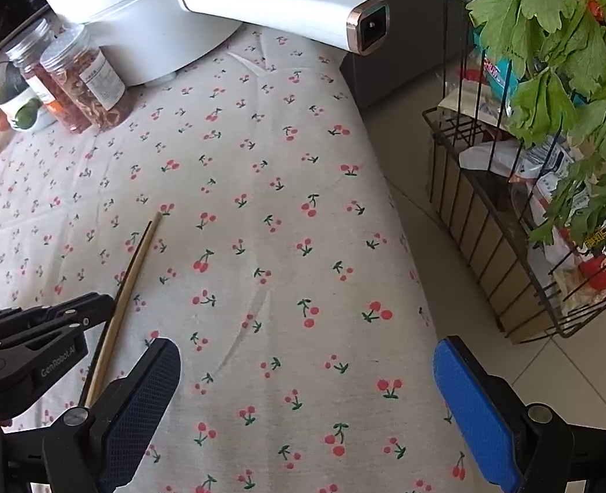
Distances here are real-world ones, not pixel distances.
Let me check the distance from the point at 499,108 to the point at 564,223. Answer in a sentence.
Measured in 3D, the distance from the point at 499,108 to the point at 564,223 is 159 mm.

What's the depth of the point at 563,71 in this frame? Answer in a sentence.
Seen from the camera, the point at 563,71 lies at a depth of 90 mm.

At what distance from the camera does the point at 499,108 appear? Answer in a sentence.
Measured from the camera, the point at 499,108 is 267 mm away.

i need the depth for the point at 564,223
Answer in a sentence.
The estimated depth of the point at 564,223 from the camera is 157 mm.

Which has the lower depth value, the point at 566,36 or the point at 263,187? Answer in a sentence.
Weighing the point at 566,36 against the point at 263,187 for camera distance, the nearer is the point at 566,36.

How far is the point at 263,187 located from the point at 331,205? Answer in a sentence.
The 3D distance between the point at 263,187 and the point at 331,205 comes to 56 mm.

